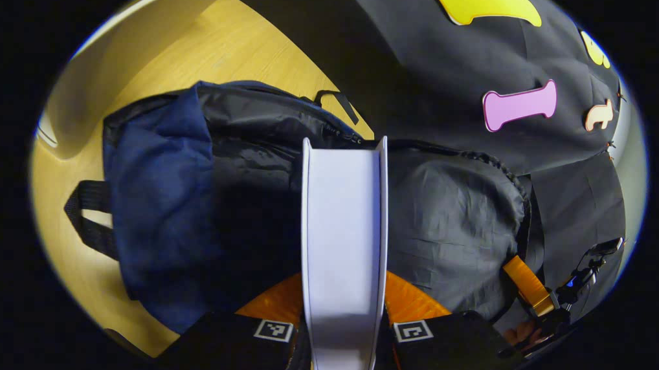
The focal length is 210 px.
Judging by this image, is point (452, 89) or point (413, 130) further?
point (413, 130)

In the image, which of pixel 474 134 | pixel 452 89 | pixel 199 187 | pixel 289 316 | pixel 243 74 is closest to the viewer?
pixel 289 316

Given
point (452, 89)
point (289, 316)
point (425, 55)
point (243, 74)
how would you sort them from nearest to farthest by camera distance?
1. point (289, 316)
2. point (243, 74)
3. point (425, 55)
4. point (452, 89)

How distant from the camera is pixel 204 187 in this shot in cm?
15.1

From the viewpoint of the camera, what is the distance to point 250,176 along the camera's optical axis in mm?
181

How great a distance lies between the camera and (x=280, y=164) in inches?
8.04

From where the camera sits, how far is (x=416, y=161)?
162mm

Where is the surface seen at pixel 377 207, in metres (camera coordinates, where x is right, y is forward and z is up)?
(0.023, 0.096, -0.012)

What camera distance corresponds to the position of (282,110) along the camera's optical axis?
171 millimetres

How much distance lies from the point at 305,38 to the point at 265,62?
0.141 metres

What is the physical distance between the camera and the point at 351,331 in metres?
0.086

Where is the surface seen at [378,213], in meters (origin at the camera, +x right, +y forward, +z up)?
(0.023, 0.095, -0.016)

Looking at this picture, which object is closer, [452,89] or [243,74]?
[243,74]

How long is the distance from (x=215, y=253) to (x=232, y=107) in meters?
0.137

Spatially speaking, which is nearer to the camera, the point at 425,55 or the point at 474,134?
the point at 425,55

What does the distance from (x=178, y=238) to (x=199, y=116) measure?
0.359ft

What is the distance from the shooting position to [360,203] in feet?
0.317

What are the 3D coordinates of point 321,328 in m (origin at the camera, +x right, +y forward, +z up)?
(-0.006, 0.087, -0.089)

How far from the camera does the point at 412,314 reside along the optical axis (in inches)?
3.06

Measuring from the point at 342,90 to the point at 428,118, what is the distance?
0.255 m

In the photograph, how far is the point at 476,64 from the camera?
0.942 feet

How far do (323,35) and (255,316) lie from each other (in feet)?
1.594

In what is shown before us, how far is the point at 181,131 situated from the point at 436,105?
1.761 ft
